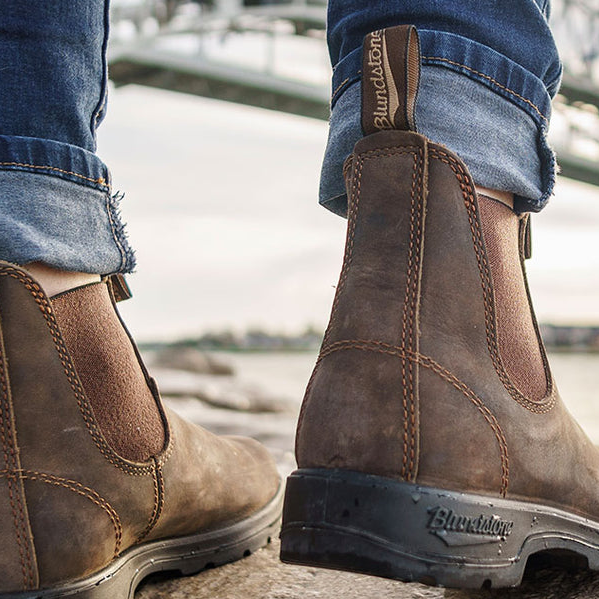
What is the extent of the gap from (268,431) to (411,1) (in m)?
2.52

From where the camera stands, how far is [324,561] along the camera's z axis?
57cm

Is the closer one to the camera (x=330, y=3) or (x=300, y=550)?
(x=300, y=550)

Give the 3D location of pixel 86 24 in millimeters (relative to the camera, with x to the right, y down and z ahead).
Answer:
(-178, -229, 686)

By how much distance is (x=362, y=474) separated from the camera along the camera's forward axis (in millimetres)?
605

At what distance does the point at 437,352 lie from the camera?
641 mm

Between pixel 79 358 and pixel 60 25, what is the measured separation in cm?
27

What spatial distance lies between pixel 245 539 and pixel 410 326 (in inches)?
14.4

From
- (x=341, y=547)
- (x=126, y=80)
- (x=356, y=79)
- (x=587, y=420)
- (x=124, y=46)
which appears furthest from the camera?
(x=126, y=80)

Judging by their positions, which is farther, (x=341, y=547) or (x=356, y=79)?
(x=356, y=79)

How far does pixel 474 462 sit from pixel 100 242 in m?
0.36

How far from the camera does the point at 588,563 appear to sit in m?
0.70

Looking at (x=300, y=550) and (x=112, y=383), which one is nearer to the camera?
(x=300, y=550)

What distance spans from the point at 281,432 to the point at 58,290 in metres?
2.40

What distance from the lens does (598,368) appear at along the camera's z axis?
13.7 m

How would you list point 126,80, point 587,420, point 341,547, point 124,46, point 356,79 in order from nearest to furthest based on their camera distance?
point 341,547, point 356,79, point 587,420, point 124,46, point 126,80

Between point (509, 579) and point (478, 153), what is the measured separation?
0.33m

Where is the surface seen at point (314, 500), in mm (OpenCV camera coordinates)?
(11, 148, 597)

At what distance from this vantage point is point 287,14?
13.9 metres

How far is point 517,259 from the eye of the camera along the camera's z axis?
72cm

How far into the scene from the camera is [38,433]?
659mm

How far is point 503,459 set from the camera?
65cm

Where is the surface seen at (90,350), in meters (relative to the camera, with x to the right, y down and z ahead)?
(-0.18, 0.04, 0.71)
